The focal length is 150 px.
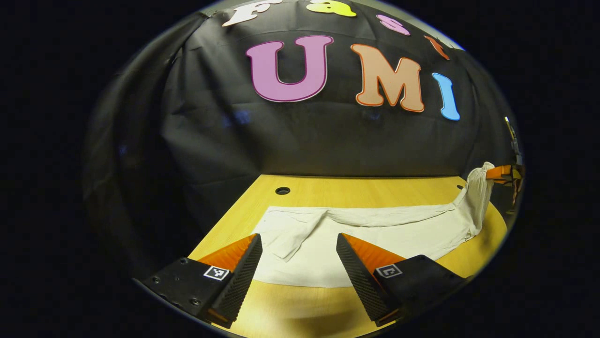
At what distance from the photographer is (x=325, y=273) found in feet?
0.65

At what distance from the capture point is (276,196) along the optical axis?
49.5 centimetres

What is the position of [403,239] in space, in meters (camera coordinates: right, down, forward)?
(0.232, 0.173, 0.245)

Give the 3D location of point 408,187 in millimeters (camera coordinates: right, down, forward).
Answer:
(455, 74, 508)

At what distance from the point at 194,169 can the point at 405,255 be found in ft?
2.71

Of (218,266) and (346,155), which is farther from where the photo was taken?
(346,155)

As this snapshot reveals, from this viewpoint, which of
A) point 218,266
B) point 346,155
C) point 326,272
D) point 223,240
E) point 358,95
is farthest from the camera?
point 346,155

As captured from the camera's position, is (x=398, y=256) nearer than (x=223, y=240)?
Yes

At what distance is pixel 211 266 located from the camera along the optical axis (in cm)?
6.3

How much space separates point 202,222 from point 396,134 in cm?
108.6

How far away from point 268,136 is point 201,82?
39.7 cm

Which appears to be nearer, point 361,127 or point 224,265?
point 224,265

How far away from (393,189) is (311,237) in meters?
0.41

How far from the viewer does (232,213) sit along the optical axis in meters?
0.40

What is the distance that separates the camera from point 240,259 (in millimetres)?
86

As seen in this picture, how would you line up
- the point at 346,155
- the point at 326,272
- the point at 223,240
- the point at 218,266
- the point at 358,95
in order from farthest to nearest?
1. the point at 346,155
2. the point at 358,95
3. the point at 223,240
4. the point at 326,272
5. the point at 218,266

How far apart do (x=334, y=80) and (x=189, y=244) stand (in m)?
1.05

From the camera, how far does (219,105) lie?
0.47 meters

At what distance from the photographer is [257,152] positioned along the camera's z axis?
589 millimetres

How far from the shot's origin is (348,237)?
12.4cm

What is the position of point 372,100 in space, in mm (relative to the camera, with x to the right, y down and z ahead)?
(258, -286, 431)

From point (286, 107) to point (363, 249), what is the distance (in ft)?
1.70

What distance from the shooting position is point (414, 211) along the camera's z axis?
13.62 inches
